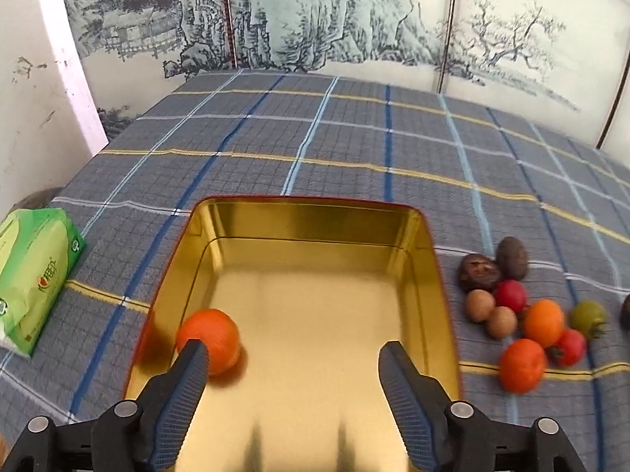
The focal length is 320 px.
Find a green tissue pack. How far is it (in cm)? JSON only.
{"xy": [52, 241], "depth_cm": 22.6}
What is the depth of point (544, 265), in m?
0.248
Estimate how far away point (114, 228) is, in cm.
29.2
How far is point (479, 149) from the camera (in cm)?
38.4
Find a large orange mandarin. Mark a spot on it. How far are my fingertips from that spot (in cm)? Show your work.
Where the fingertips would meet: pixel (292, 345), depth ~ 13.1 cm
Large orange mandarin: pixel (208, 326), depth ~ 18.6 cm
Forward = object depth - fingertip depth = 18.6 - 13.1 = 5.5 cm
Right of the fingertips ~ -5.0 cm
Down from the fingertips ~ 0.4 cm
Distance = sqrt(forward**2 + right**2 + down**2) = sqrt(5.5**2 + (-5.0)**2 + 0.4**2) = 7.4 cm
